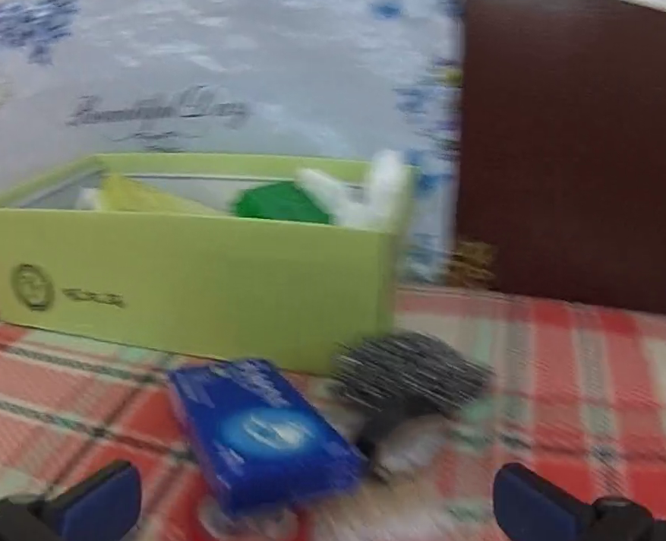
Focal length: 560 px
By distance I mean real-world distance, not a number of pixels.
distance between the spot at pixel x=4, y=143 and the spot at pixel x=569, y=279: 20.9 inches
distance between the spot at pixel x=23, y=270 and the spot at pixel x=376, y=488: 10.4 inches
distance between the spot at pixel x=503, y=43 and the spot at pixel x=542, y=304: 7.6 inches
